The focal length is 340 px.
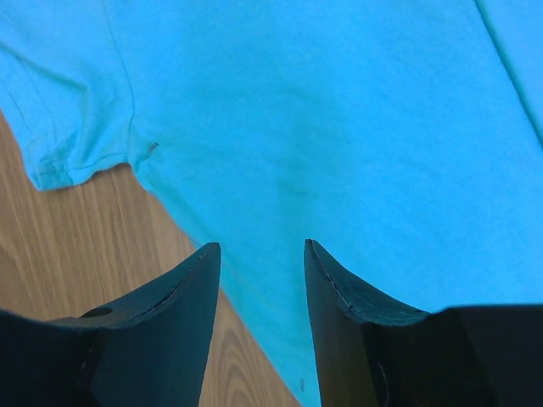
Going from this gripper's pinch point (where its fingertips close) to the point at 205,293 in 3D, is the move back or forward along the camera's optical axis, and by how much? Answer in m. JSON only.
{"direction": "back", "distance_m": 0.030}

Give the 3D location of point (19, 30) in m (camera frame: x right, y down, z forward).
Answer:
(-0.176, -0.122, 0.230)

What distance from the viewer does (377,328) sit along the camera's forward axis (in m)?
0.048

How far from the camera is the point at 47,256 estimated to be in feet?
0.841

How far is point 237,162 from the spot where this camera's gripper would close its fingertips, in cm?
10.3

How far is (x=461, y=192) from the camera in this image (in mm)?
230

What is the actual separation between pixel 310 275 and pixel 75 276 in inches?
8.31

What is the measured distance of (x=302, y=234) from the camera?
241mm

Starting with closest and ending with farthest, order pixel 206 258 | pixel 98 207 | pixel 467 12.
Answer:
1. pixel 206 258
2. pixel 467 12
3. pixel 98 207

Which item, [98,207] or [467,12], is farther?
[98,207]

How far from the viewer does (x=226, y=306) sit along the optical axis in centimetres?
25.3

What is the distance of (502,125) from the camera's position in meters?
0.222

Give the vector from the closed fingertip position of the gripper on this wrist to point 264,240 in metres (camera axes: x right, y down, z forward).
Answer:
(-0.001, 0.006, 0.095)

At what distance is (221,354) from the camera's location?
0.847 ft

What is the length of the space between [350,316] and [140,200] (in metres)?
0.213

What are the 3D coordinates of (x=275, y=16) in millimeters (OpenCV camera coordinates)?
(1, -125, 220)

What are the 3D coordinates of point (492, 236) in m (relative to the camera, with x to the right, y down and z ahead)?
(0.154, 0.021, 0.233)

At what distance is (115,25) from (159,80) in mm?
47

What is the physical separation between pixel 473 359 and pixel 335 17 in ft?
0.767

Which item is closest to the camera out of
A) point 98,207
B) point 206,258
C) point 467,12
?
point 206,258

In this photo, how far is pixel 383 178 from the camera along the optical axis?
0.232 m

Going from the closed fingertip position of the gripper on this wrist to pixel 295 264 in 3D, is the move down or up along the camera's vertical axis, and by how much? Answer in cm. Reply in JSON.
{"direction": "down", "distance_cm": 2.4}

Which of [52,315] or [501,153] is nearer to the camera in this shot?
[501,153]

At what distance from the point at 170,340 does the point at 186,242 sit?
0.564 feet

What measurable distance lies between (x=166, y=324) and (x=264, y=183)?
6.58 inches

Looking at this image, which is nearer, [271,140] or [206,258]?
[206,258]

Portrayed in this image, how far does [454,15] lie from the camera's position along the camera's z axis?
0.704 ft
